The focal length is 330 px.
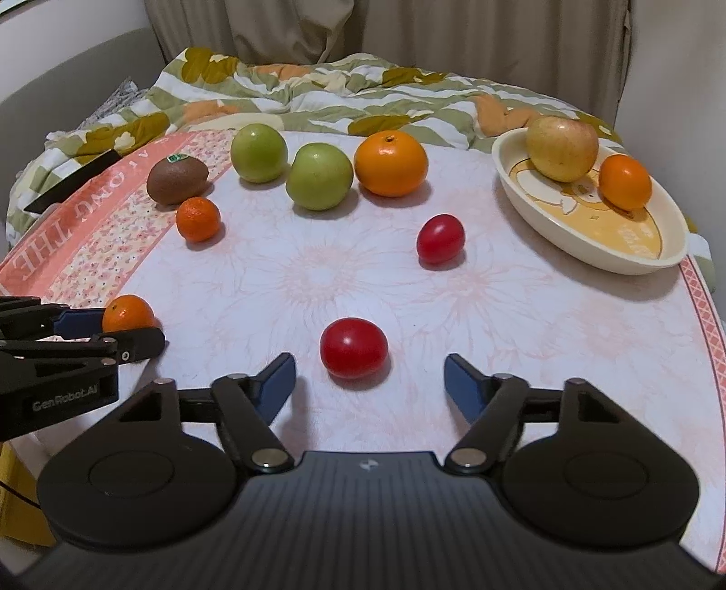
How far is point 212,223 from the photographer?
233 mm

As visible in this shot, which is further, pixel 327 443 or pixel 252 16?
pixel 252 16

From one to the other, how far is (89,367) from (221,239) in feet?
0.52

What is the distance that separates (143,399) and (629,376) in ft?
0.77

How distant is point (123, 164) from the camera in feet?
1.09

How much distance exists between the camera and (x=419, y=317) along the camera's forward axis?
0.630 feet

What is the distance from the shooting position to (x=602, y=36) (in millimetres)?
818

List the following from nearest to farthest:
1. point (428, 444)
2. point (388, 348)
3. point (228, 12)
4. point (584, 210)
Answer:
point (428, 444) → point (388, 348) → point (584, 210) → point (228, 12)

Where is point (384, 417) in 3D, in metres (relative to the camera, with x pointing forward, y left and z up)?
(0.154, -0.008, -0.067)

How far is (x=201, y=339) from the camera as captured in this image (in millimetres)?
185

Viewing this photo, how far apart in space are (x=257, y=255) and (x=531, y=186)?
238mm

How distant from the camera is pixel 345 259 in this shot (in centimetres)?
22.4

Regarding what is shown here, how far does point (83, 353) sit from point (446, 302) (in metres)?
0.20

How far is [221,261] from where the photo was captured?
0.23 meters

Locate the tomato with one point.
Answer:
(354, 347)

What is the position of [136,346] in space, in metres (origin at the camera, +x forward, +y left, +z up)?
(0.152, 0.127, -0.037)

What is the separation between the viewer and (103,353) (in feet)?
0.39

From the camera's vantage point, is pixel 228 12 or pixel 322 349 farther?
pixel 228 12
